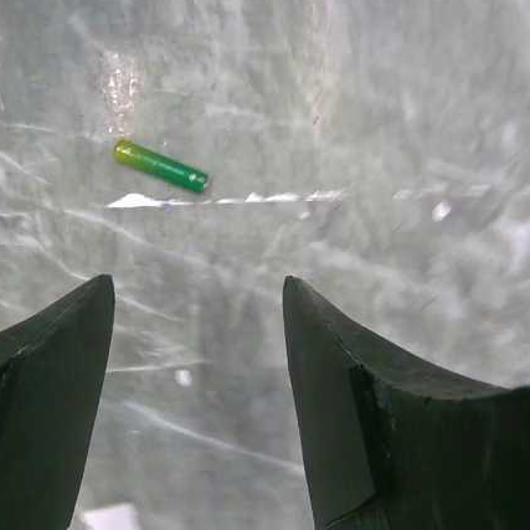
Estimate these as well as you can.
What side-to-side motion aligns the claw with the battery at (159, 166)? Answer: 0.019 metres left
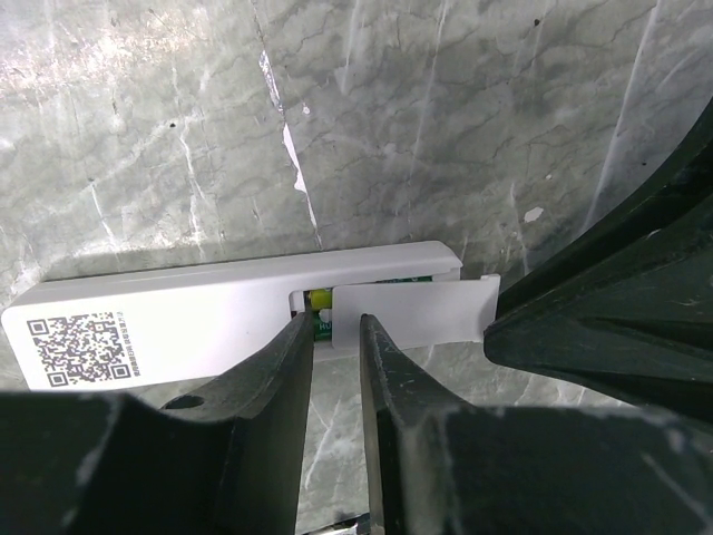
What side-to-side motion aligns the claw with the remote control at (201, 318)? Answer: 0.044 metres left
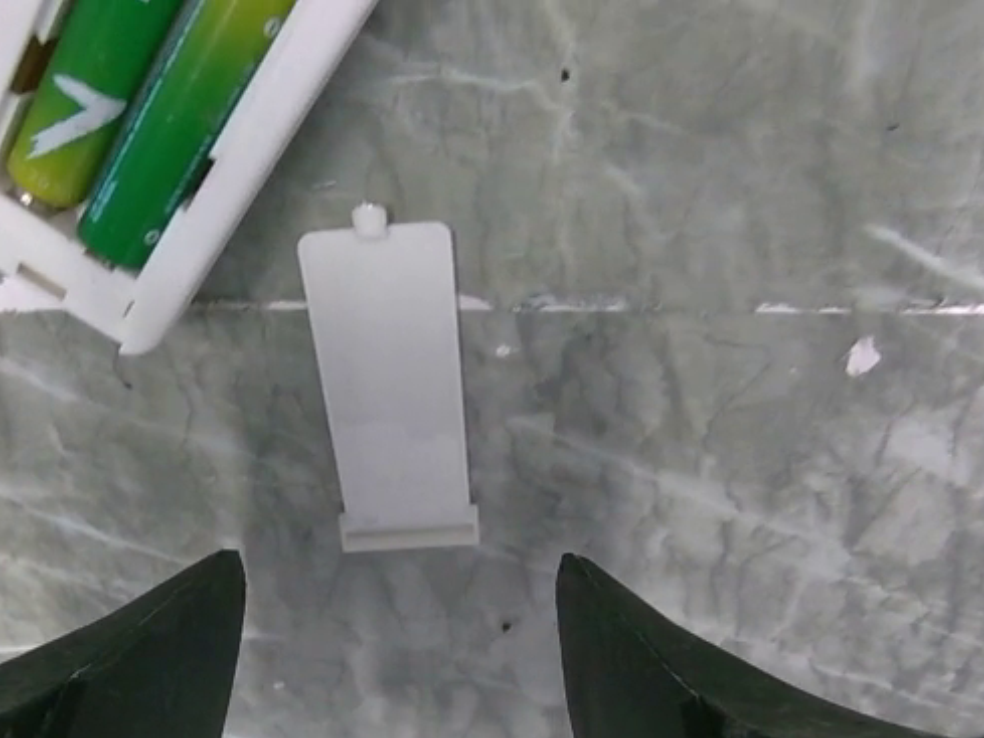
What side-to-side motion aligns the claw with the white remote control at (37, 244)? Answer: 0.046 metres left
